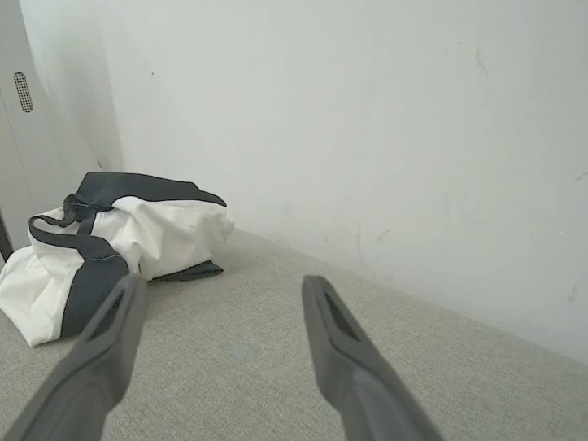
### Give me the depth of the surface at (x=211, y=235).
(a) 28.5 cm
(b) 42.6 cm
(b)

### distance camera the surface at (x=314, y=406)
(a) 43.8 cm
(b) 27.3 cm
(b)

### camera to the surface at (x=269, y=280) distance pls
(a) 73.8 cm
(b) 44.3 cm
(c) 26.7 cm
(b)

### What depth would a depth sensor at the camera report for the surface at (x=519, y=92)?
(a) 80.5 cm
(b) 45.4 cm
(b)

